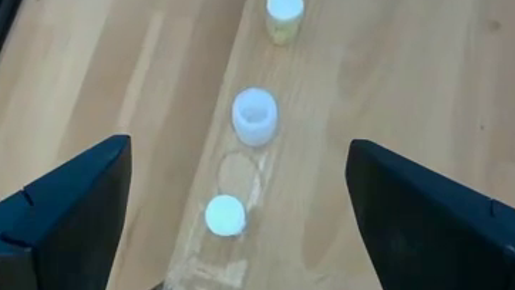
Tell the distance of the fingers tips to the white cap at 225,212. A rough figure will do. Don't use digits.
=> Twenty-one centimetres
